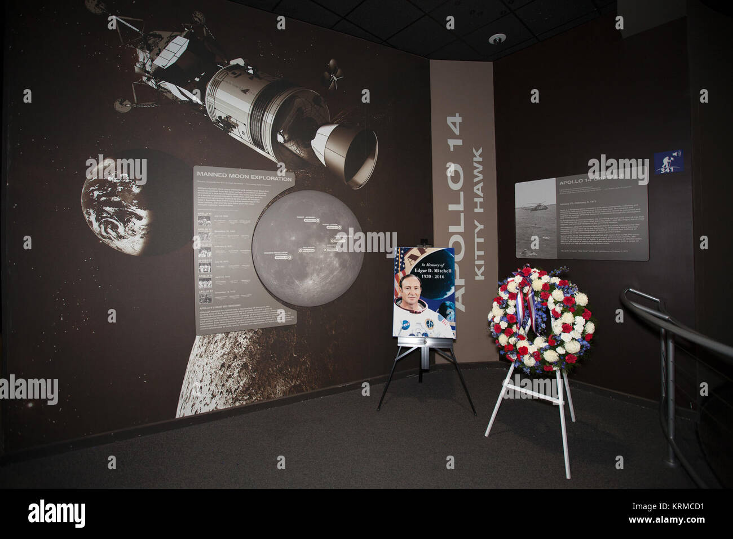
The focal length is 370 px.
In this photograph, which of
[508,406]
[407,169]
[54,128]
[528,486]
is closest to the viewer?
[528,486]

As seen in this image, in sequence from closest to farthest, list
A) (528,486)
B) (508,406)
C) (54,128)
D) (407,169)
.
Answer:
(528,486) → (54,128) → (508,406) → (407,169)

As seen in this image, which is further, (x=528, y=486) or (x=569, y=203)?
(x=569, y=203)

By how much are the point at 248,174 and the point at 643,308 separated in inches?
129

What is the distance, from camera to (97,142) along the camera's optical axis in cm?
281

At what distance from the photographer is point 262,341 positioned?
343 centimetres

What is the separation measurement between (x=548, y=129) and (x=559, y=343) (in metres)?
2.61

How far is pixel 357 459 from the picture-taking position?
2625 mm

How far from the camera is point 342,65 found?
150 inches

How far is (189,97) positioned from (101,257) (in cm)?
151

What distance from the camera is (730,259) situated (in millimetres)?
3295

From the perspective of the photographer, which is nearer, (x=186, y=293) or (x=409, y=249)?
(x=186, y=293)

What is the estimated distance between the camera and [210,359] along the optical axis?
320cm

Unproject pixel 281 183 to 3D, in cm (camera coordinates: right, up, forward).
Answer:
(-82, 82, 350)

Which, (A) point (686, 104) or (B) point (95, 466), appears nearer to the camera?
(B) point (95, 466)

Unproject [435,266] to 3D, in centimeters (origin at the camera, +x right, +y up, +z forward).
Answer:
(68, 3, 363)

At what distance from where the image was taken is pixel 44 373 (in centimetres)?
267

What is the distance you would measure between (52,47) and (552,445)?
4.72 meters

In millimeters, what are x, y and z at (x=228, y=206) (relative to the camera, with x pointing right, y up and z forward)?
(-1227, 564, 3260)

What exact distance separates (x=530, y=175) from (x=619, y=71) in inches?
47.0

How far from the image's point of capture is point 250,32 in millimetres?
3328

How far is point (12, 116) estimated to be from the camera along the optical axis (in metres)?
2.57

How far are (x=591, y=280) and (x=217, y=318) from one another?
3.64m
